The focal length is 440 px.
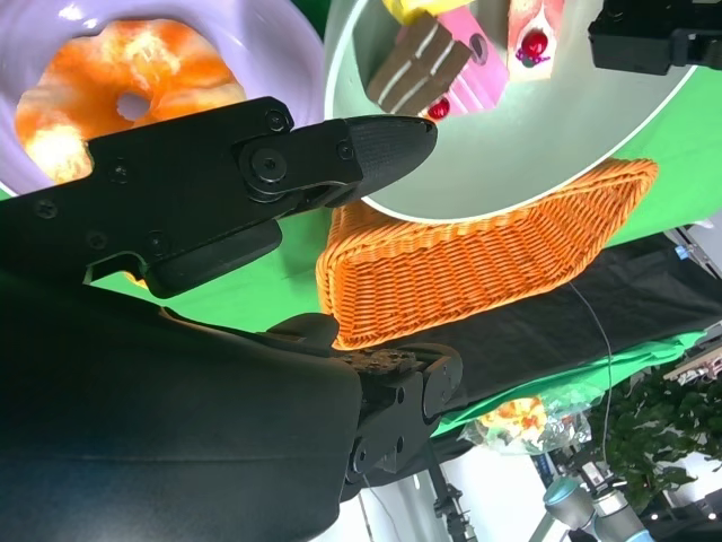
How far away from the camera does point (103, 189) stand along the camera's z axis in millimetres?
68

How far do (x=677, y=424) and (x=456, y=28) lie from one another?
15.093 ft

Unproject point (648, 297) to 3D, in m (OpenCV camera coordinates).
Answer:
(0.669, 0.065, 1.032)

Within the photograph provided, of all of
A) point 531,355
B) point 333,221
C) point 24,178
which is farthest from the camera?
point 531,355

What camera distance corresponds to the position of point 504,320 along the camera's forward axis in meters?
1.00

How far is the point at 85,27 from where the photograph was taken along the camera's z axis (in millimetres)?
206

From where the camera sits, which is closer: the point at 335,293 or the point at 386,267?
the point at 335,293

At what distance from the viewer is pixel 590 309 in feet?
3.32

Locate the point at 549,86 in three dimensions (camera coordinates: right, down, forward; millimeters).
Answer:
(121, -121, 287)

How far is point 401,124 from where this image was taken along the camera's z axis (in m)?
0.11

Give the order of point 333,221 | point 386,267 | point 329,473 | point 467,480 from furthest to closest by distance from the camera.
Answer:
point 467,480 → point 386,267 → point 333,221 → point 329,473

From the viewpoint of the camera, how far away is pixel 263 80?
0.26 metres

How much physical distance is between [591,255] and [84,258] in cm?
47.5

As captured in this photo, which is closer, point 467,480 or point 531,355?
point 531,355

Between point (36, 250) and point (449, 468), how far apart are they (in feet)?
5.97

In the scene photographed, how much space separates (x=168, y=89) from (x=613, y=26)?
8.00 inches

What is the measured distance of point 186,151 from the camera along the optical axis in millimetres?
76

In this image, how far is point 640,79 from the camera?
260 mm

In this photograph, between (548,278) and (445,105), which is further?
(548,278)

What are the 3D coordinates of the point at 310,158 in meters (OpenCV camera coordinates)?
(-0.011, -0.022, 0.087)

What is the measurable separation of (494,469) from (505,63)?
5.598 ft

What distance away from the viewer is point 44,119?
191 mm

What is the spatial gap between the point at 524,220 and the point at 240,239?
0.46 meters
